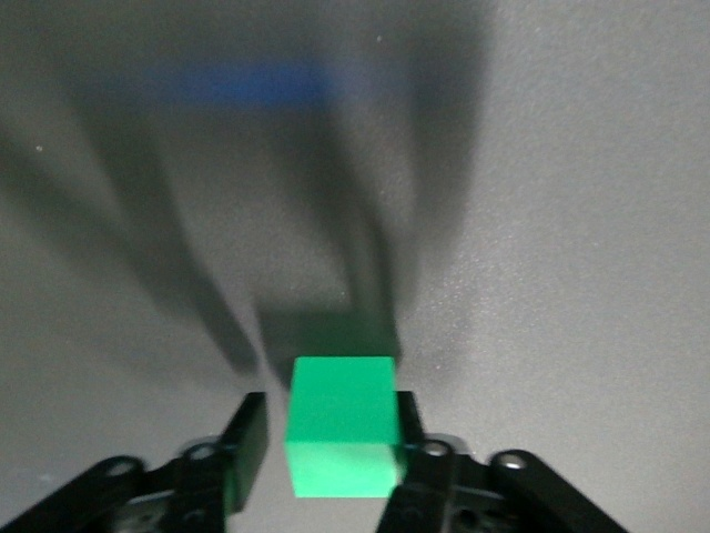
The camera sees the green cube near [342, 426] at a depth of 136 mm.
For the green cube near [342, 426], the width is 36 mm.
